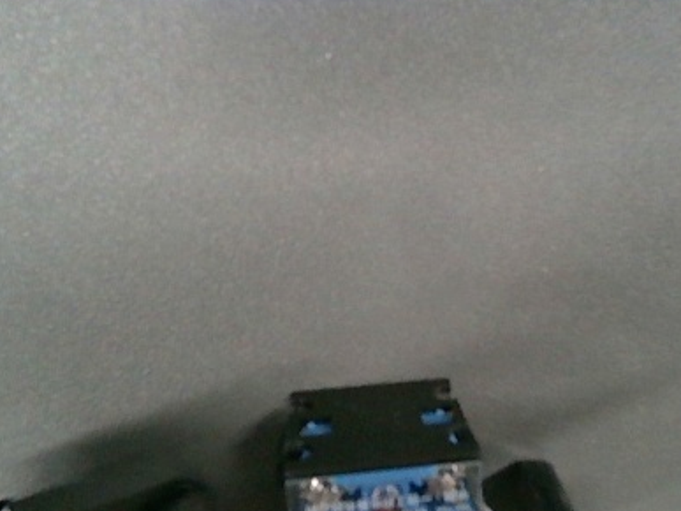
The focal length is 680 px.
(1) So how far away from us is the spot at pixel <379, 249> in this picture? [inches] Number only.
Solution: 5.1
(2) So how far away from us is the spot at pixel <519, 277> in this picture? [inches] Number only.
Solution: 5.2
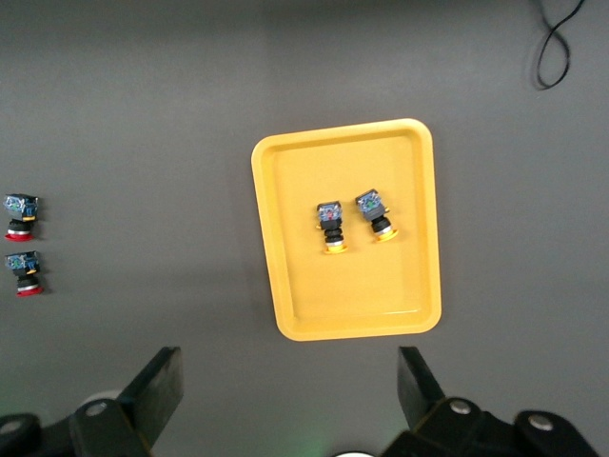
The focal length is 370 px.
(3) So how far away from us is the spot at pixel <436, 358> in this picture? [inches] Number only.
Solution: 24.8
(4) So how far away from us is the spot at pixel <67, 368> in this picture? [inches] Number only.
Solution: 28.0
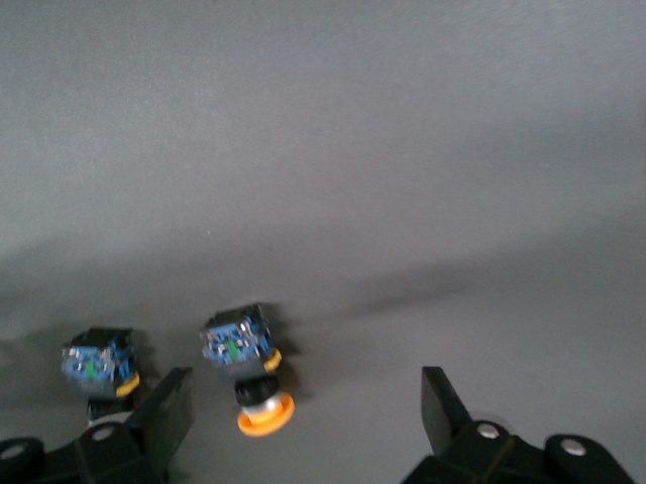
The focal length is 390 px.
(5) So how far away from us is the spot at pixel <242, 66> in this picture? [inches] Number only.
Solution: 8.8
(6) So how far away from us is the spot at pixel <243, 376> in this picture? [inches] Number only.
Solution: 10.0
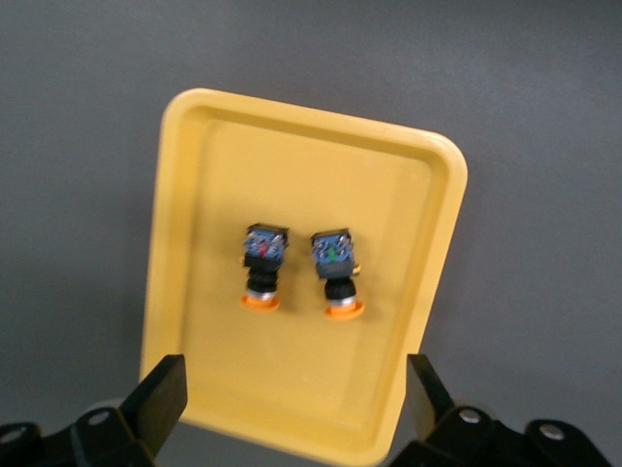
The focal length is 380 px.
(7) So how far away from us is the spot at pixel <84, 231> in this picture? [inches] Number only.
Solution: 16.0
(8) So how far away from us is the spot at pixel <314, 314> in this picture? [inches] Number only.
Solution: 15.0
